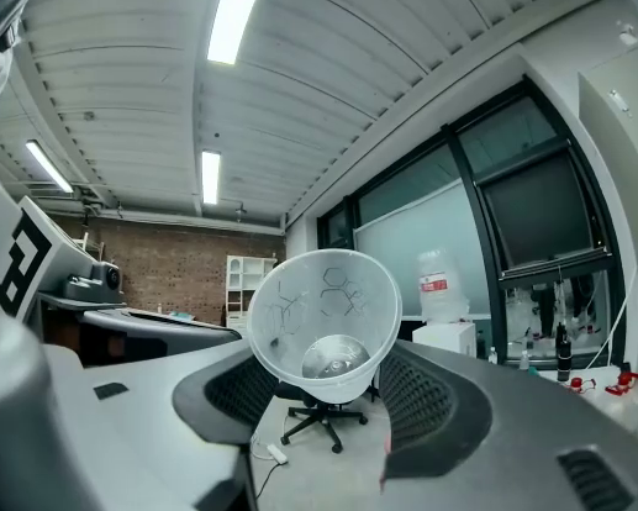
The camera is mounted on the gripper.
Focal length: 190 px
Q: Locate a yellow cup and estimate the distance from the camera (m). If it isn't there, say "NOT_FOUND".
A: NOT_FOUND
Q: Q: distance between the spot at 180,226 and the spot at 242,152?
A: Roughly 2.33 m.
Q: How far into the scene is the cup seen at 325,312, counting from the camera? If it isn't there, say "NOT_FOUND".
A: Roughly 0.10 m.
